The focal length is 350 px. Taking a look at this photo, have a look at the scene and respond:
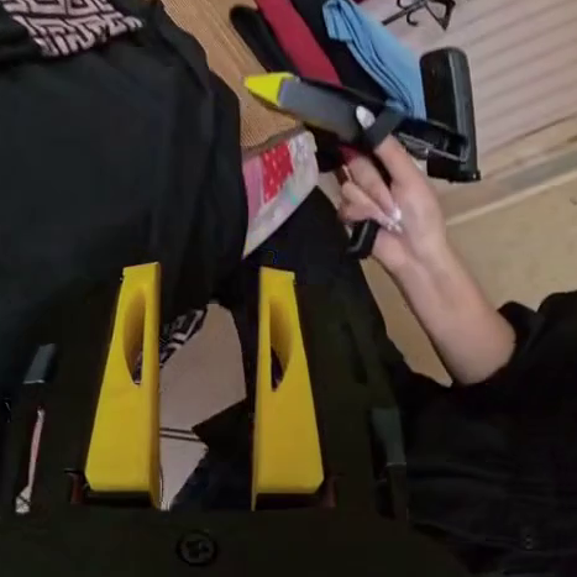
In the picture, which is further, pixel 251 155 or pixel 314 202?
pixel 314 202

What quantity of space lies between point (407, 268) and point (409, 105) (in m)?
0.449

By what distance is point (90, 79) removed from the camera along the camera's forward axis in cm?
22.4

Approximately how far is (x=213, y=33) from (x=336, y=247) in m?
0.416

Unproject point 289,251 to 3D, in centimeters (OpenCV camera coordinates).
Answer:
(0.3, -5.6, 52.8)

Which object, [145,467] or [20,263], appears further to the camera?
[20,263]

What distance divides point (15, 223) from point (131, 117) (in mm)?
145

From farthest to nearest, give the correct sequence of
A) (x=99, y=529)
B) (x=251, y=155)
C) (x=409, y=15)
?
(x=409, y=15) > (x=251, y=155) > (x=99, y=529)

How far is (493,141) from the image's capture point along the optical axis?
237.8cm

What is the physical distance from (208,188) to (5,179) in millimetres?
195

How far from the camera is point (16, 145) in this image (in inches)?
6.34

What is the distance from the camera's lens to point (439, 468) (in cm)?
23.7

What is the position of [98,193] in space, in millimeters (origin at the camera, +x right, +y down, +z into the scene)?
(-130, -67, 210)

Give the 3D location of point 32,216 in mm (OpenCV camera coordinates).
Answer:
(-149, -43, 165)

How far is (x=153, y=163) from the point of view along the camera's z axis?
0.262 m

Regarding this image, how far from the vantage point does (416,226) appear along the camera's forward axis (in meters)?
0.258

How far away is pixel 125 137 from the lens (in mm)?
241

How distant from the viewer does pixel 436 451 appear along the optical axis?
10.02 inches

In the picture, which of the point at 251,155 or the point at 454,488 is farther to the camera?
the point at 251,155

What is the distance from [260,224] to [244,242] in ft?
0.228

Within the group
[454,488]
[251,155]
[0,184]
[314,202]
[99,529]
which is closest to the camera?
[99,529]

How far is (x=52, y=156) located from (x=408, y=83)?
2.072ft

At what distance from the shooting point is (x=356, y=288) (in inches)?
21.32
